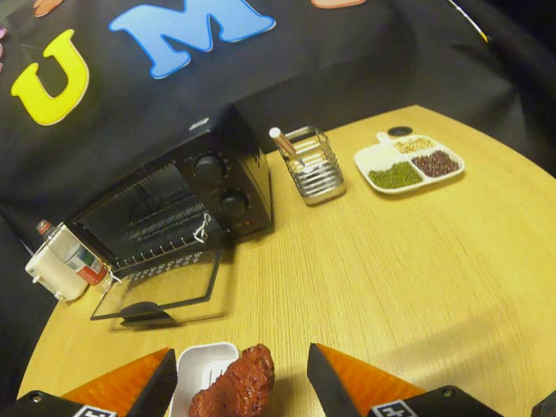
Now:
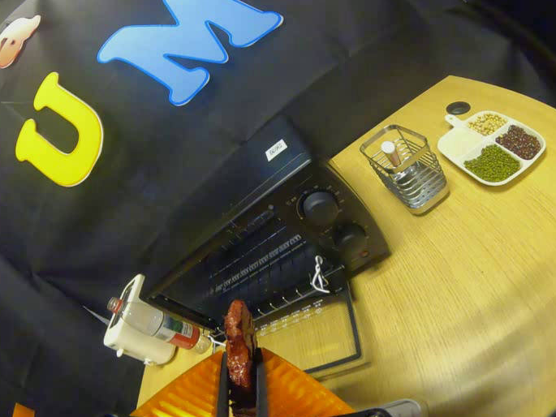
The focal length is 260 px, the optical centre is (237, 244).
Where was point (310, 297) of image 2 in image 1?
[192, 247]
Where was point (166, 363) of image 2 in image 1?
[74, 300]
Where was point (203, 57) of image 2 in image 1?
[191, 43]
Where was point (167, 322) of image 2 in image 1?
[81, 253]
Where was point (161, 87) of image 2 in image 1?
[148, 60]
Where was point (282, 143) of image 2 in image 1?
[206, 119]
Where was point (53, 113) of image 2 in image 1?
[55, 62]
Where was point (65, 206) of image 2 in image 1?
[33, 141]
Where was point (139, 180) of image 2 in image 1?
[101, 133]
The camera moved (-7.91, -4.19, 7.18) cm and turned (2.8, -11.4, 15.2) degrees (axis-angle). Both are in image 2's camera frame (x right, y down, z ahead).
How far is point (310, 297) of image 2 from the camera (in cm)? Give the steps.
Match in image 1: (192, 247)
Lens distortion: too large to triangulate
Estimated depth ≈ 32.6 cm
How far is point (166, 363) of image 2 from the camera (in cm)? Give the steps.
Match in image 1: (74, 300)
Lens distortion: too large to triangulate
Estimated depth ≈ 58.1 cm
